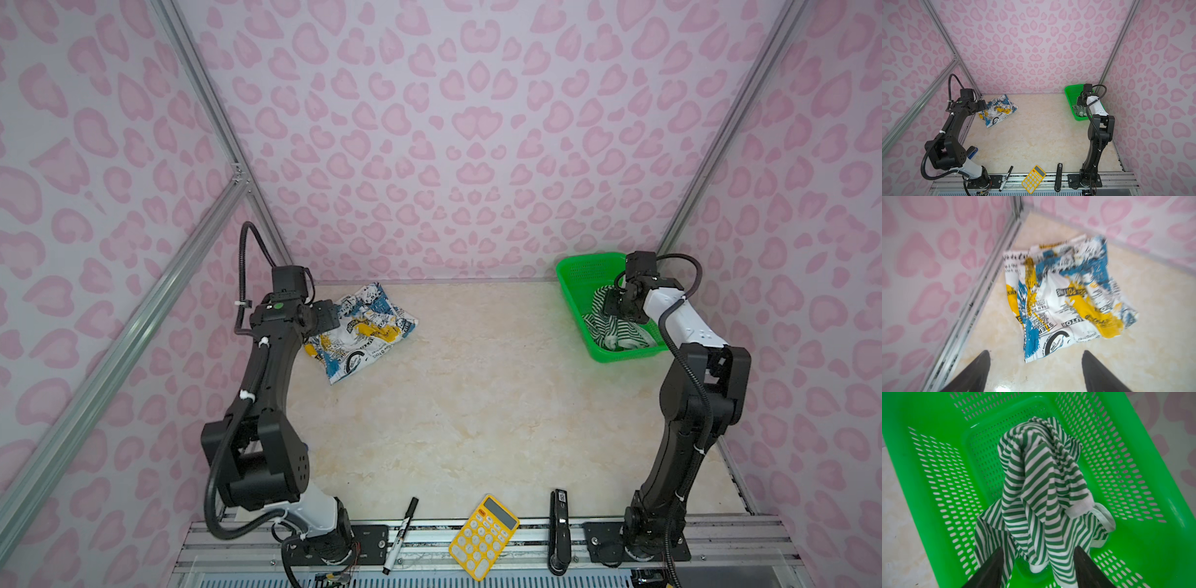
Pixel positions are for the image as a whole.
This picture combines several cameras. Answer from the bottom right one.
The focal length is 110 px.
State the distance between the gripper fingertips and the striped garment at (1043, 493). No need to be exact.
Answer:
around 2 inches
